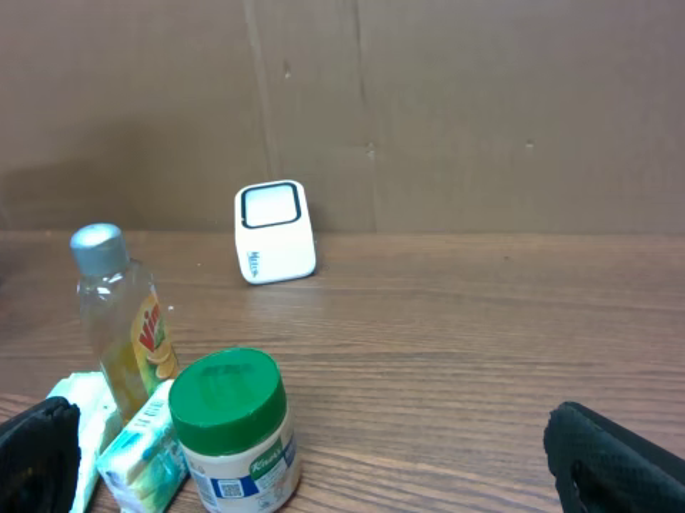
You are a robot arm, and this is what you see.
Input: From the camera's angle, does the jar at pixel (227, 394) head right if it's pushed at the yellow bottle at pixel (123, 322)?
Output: no
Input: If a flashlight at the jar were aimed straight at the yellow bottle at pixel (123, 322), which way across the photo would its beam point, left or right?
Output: left
